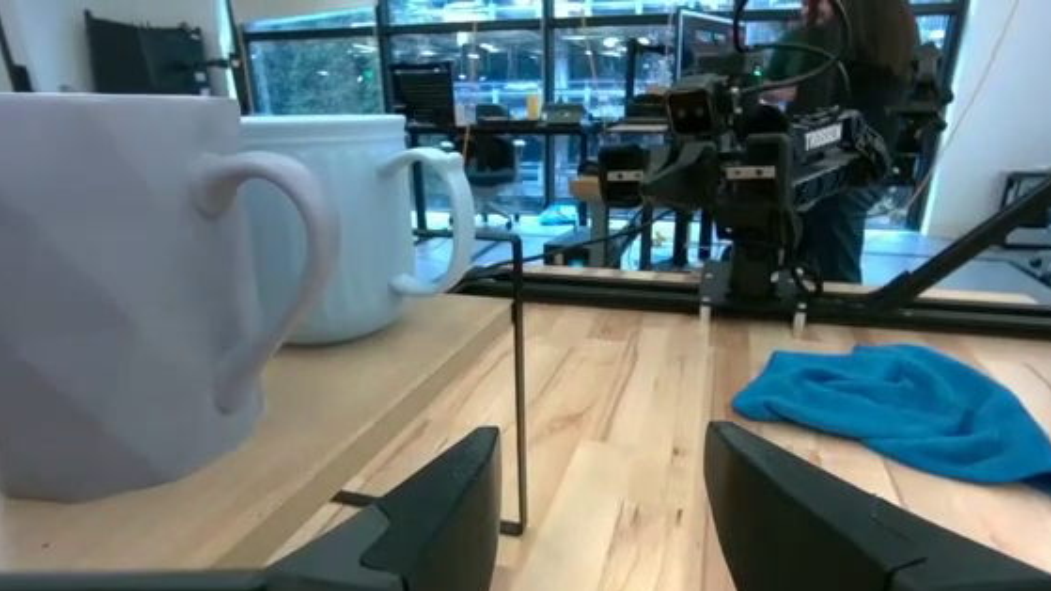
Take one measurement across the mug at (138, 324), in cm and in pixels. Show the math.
True size: about 10.0 cm
Edges: (138, 96), (138, 488)
Size in pixels = 488 - 96 = 392 px
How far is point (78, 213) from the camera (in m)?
0.132
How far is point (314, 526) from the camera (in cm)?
38.2
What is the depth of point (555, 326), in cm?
71.3
